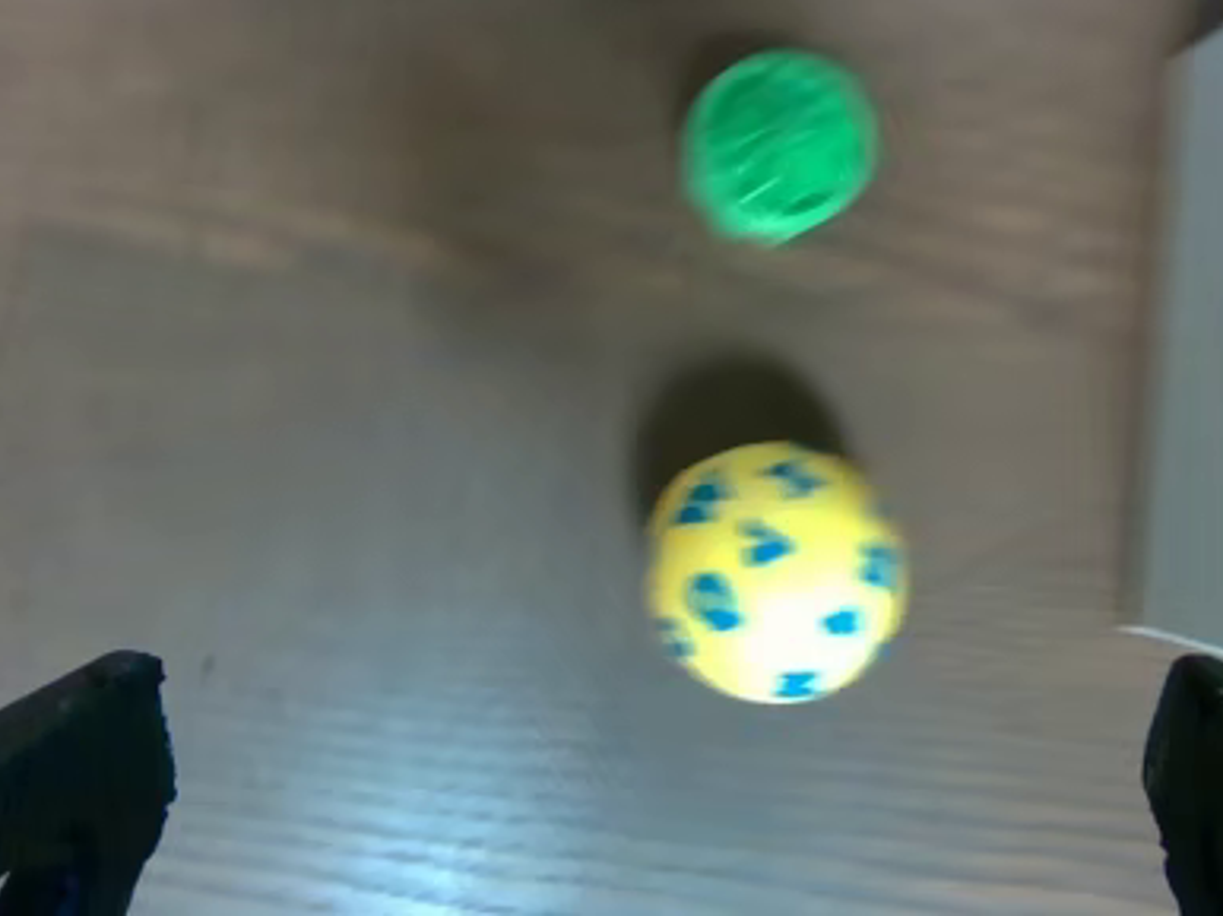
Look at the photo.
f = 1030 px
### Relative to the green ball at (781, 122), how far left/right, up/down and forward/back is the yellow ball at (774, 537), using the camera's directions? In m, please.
left by 0.008 m, down by 0.109 m and back by 0.049 m

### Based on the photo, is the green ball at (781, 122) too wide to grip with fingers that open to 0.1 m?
no

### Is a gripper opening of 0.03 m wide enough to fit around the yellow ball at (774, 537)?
no

